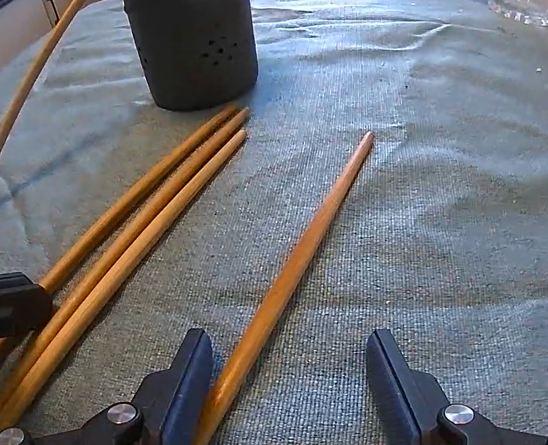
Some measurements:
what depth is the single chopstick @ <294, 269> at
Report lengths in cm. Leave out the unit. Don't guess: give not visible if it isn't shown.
14.2
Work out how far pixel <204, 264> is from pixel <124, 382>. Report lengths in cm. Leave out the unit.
5.6
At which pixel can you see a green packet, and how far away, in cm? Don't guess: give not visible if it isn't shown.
not visible
